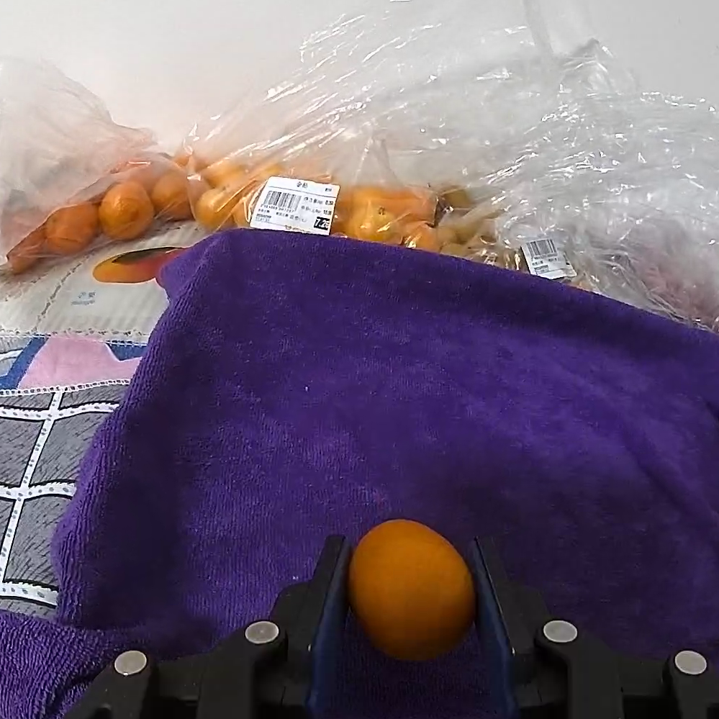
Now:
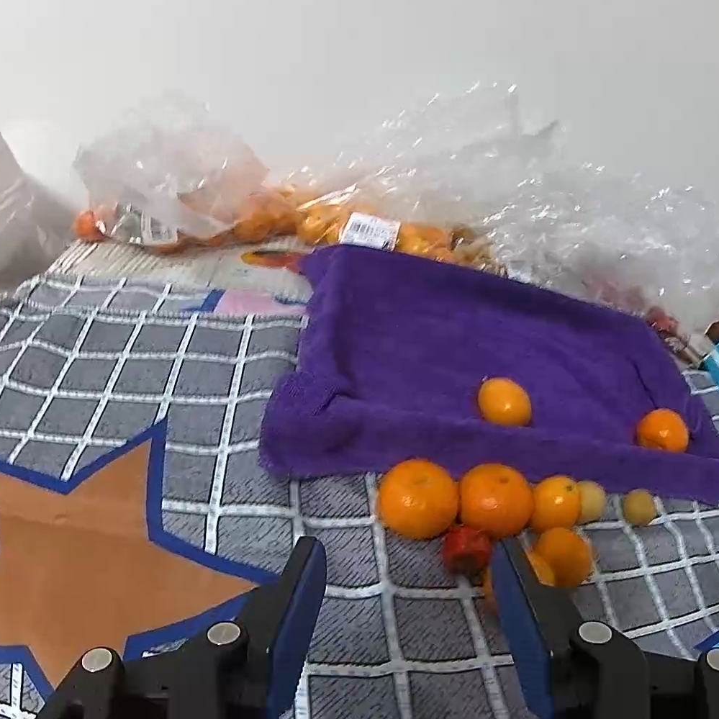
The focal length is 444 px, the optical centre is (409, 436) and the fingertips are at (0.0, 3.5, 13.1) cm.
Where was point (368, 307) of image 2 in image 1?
[254, 350]
